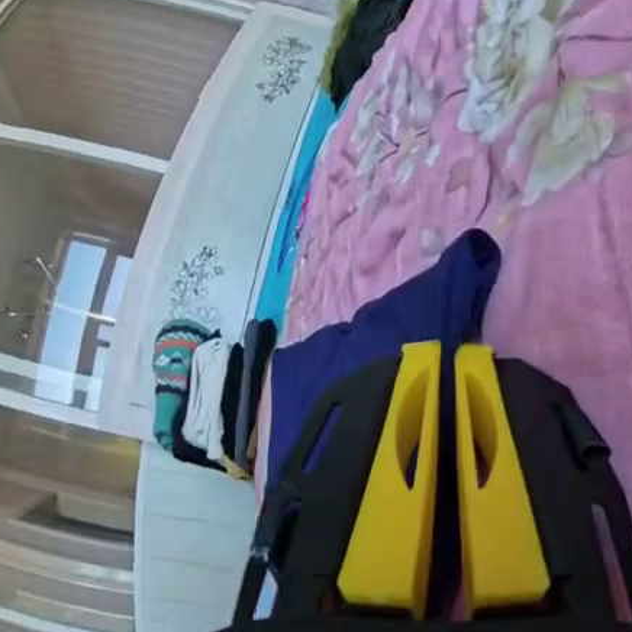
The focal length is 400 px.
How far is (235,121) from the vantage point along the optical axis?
5.036 ft

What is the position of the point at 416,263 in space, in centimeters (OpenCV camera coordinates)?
(6.5, -3.6, 26.2)

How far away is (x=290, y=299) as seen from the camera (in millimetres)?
840

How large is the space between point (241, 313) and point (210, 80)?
3.278 ft

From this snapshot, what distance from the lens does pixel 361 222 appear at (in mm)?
423

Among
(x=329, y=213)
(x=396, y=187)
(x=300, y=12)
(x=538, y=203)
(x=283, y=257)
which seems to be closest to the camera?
(x=538, y=203)

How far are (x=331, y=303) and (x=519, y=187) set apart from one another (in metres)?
0.30

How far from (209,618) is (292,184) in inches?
64.47

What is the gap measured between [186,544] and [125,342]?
740mm

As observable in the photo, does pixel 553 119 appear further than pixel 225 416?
No

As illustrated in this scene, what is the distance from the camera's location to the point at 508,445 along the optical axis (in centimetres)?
7.3

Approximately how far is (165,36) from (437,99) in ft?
6.96

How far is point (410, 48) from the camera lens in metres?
0.40

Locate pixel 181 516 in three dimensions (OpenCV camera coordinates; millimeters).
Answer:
(-526, 703, 1380)

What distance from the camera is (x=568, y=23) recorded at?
0.14 m

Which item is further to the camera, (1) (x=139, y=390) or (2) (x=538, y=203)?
(1) (x=139, y=390)

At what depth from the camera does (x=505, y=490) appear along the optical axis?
65 millimetres

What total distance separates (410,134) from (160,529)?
1.53m

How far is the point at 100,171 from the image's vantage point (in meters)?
1.65

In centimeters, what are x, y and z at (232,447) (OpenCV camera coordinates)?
(-19.5, 28.3, 88.9)

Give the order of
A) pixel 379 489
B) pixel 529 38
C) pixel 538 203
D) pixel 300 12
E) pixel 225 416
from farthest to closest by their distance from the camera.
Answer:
pixel 300 12 → pixel 225 416 → pixel 529 38 → pixel 538 203 → pixel 379 489

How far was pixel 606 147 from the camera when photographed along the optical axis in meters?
0.11

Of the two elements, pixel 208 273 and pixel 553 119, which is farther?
pixel 208 273
